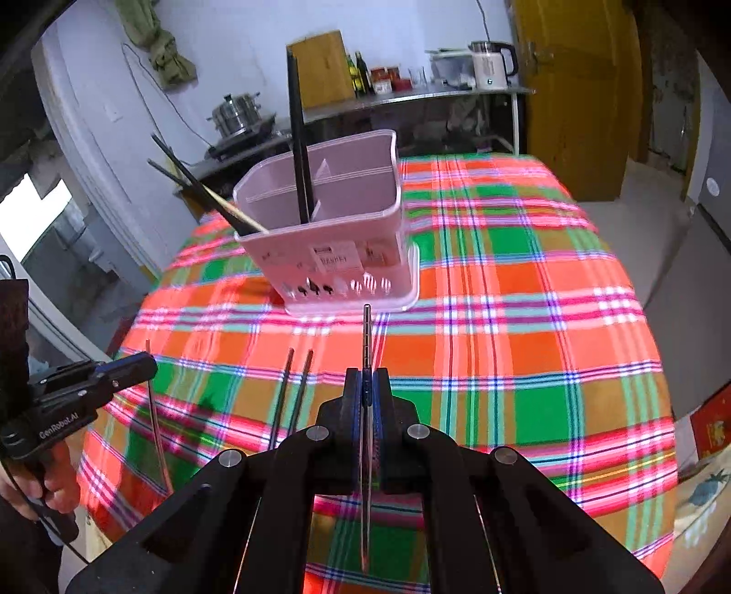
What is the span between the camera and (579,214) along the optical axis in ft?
0.892

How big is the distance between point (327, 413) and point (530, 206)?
0.347 meters

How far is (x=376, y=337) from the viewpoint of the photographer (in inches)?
9.99

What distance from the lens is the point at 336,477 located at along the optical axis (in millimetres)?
65

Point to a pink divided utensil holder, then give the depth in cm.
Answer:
(334,238), 21.0 cm

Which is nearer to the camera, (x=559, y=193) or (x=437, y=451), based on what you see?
(x=437, y=451)

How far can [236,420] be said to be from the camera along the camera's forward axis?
0.234 m

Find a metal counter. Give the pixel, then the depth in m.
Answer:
(411, 94), 0.969 m

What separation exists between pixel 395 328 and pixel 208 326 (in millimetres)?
239

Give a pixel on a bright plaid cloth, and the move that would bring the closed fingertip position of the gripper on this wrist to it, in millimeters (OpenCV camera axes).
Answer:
(526, 320), offset (141, -24, 88)

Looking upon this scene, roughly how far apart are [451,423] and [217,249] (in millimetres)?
451

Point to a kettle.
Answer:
[491, 64]

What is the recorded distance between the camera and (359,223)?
19.5cm

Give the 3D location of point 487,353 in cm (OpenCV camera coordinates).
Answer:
(10.1, 3.9, 21.2)

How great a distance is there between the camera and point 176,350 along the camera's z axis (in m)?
0.313

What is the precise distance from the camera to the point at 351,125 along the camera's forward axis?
4.293 ft

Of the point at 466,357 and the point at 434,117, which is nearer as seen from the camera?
the point at 466,357

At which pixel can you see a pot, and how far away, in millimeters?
[235, 114], 1053 millimeters

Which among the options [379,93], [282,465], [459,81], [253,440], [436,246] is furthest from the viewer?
[379,93]

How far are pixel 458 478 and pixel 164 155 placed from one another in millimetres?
1679

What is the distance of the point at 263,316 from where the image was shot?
0.308 m

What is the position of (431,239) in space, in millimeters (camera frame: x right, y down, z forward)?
(78, -77, 312)
